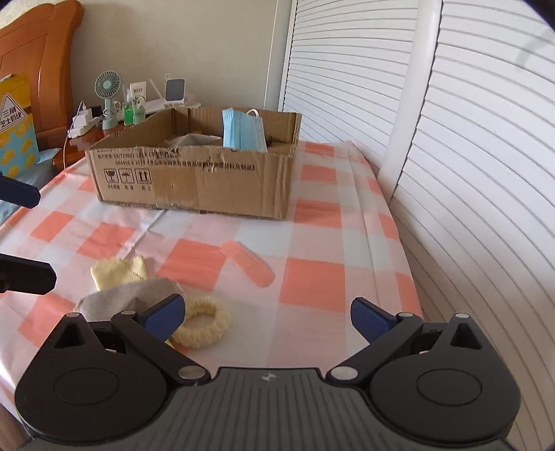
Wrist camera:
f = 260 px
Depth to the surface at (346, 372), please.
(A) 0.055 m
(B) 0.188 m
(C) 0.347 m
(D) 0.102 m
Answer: (A)
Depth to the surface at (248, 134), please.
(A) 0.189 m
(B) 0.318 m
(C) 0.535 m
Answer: (B)
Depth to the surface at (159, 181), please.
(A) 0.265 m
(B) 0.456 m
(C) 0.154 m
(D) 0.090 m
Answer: (A)
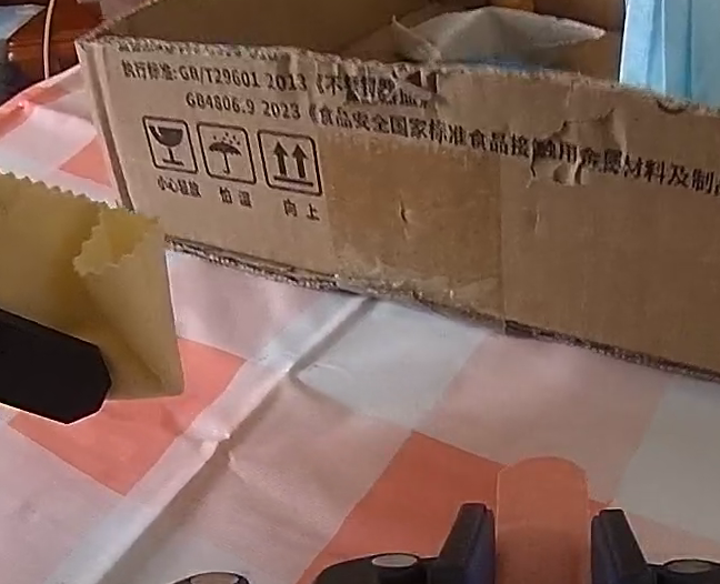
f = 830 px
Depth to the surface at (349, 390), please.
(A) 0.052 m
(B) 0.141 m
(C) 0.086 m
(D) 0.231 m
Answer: (D)
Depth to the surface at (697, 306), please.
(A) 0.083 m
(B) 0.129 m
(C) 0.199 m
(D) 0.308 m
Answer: (C)
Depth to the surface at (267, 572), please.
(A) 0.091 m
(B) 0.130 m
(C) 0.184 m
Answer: (C)
